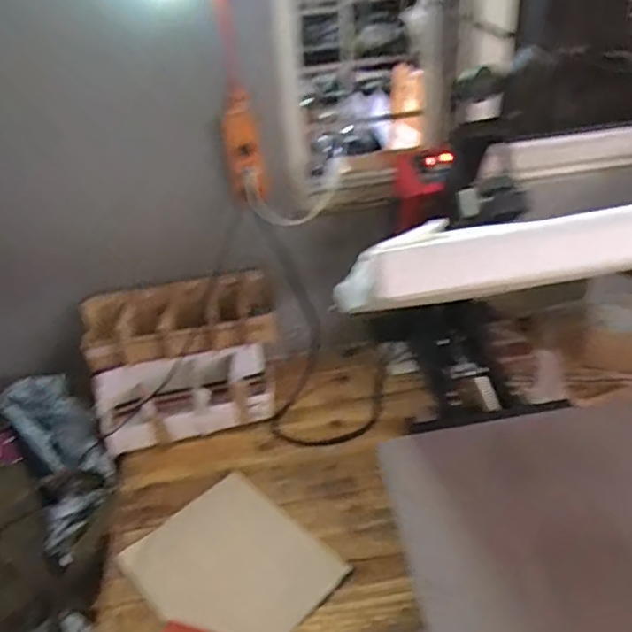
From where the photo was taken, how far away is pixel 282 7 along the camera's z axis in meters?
0.935

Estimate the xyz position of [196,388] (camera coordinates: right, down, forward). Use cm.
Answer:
(-21.8, 13.2, 109.2)

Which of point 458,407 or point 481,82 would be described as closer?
point 481,82

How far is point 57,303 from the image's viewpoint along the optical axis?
1.107 meters

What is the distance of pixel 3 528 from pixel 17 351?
0.384 metres

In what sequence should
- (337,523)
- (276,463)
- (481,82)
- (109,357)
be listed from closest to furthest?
(481,82)
(337,523)
(276,463)
(109,357)

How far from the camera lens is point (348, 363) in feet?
3.926

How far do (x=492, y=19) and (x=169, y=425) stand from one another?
895 mm

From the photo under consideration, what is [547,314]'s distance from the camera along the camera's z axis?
1.195m

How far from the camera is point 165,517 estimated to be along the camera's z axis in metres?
0.923

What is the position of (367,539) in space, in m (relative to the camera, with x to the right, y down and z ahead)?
(0.075, 0.325, 0.867)

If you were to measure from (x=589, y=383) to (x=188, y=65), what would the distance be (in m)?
0.887

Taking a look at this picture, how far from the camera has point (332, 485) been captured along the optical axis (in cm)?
94.7

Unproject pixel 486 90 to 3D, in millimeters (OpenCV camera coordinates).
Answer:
(215, -285, 753)

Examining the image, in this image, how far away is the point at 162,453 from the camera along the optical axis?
1050 mm

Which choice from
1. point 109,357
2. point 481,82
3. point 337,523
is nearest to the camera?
point 481,82

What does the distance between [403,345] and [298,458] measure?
36.5 cm

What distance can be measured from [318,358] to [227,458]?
0.972ft

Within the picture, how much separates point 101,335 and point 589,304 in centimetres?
94.6

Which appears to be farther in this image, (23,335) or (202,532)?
(23,335)

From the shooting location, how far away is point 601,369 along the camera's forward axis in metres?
1.127

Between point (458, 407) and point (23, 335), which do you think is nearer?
point (458, 407)

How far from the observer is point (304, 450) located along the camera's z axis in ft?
3.348
